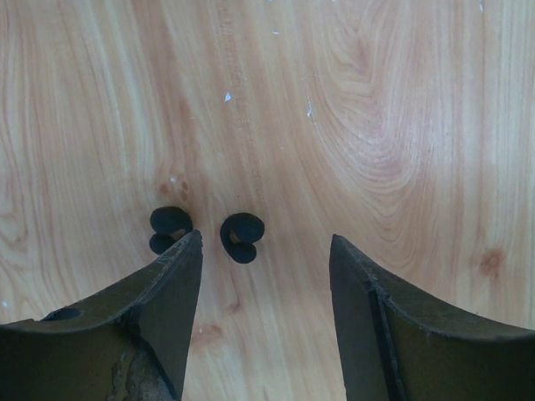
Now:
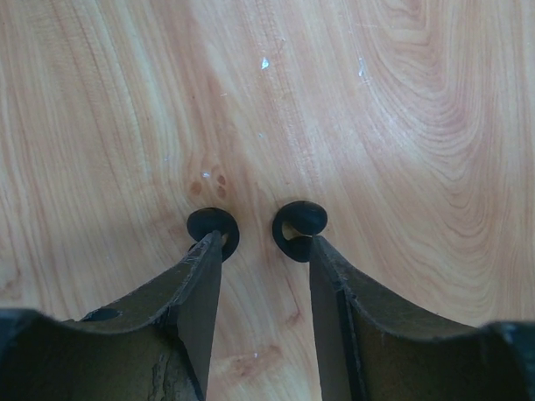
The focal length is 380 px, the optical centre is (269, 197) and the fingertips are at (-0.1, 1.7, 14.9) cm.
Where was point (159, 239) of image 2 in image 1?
[132, 224]
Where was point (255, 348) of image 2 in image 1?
[200, 324]
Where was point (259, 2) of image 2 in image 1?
[228, 46]
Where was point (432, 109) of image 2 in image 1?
[370, 152]
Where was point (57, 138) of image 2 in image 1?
[62, 135]
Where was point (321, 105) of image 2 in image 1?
[272, 136]
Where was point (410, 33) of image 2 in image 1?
[356, 85]
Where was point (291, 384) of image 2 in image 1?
[227, 361]
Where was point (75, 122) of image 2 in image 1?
[76, 124]
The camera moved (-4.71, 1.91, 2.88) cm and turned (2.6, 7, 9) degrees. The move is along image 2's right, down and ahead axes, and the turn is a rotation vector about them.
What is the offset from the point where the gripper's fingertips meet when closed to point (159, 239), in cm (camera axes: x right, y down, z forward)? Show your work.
Match in image 1: (132, 224)
Lens distortion: small
With the camera's turn undone = (132, 224) rotated by (-2.6, -7, -9) degrees = (84, 269)
Disparity in x = 84 - 159 = -75 px
Pixels from centre = 84 - 269 = -185 px
Depth = (focal length × move right - pixels from centre × move ahead) / disparity = (380 × (-4.71) - (-185) × 2.88) / (-75) = (-1789.8 - (-532.8)) / (-75) = -1257 / (-75) = 16.8 cm
Right of the camera = (x - centre x) × depth / focal length = (159 - 269) × 16.8 / 380 = -4.9 cm
Down from the camera = (y - centre y) × depth / focal length = (239 - 197) × 16.8 / 380 = 1.9 cm
From the fingertips = (right, down, depth) - fingertips = (-4.9, 1.9, 16.8) - (-0.1, 1.7, 14.9) = (-4.8, 0.2, 1.9) cm
Between the fingers? maybe
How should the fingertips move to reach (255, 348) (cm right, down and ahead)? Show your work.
Match in image 1: (200, 324)
Lens distortion: small
With the camera's turn undone = (200, 324) rotated by (-2.6, -7, -9) degrees = (173, 361)
Disparity in x = 173 - 255 = -82 px
Pixels from centre = 173 - 269 = -96 px
Depth = (focal length × move right - pixels from centre × move ahead) / disparity = (380 × (-4.71) - (-96) × 2.88) / (-82) = (-1789.8 - (-276.48)) / (-82) = -1513.32 / (-82) = 18.5 cm
Right of the camera = (x - centre x) × depth / focal length = (255 - 269) × 18.5 / 380 = -0.7 cm
Down from the camera = (y - centre y) × depth / focal length = (348 - 197) × 18.5 / 380 = 7.4 cm
From the fingertips = (right, down, depth) - fingertips = (-0.7, 7.4, 18.5) - (-0.1, 1.7, 14.9) = (-0.6, 5.7, 3.6) cm
Between the fingers? no
